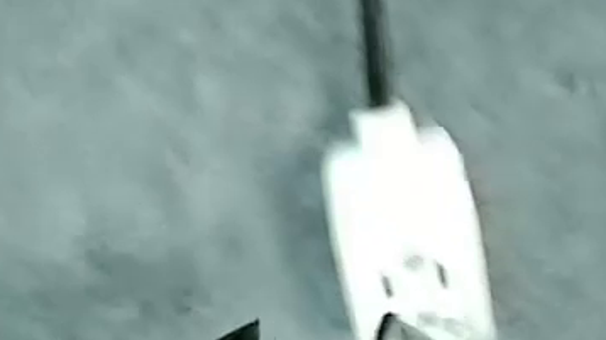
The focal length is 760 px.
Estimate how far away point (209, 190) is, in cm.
17.6
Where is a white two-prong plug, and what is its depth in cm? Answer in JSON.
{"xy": [408, 247], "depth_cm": 16.4}
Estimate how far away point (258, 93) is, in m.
0.167
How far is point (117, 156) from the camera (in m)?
0.173
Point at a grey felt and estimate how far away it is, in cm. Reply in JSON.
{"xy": [58, 65], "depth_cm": 16.5}
